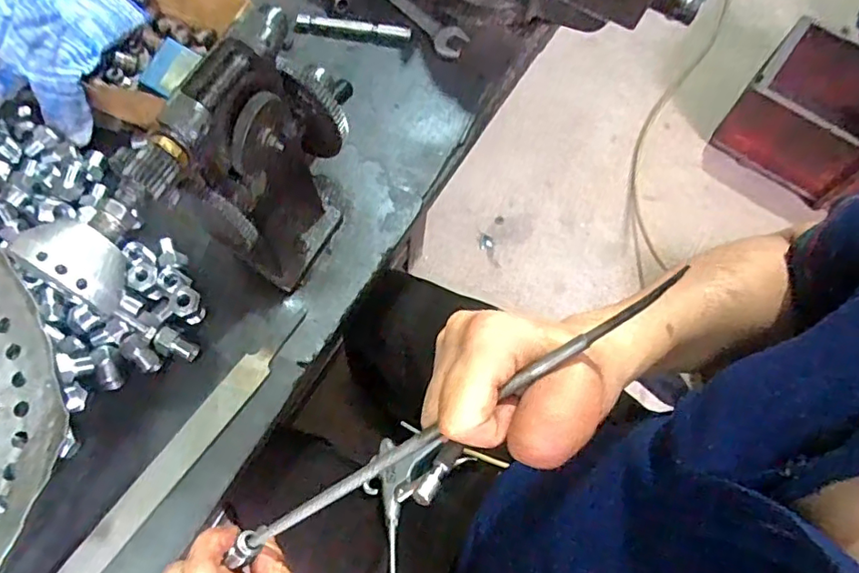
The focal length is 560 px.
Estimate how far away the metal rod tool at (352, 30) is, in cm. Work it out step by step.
Edge pixels: (294, 22), (412, 37)
Real size parallel to the image plane: about 11.2 cm
Apparent size = sqrt((412 - 294)^2 + (37 - 22)^2) = 119 px
Distance from the camera = focal length * real size / apparent size = 560 * 11.2 / 119 = 52.7 cm
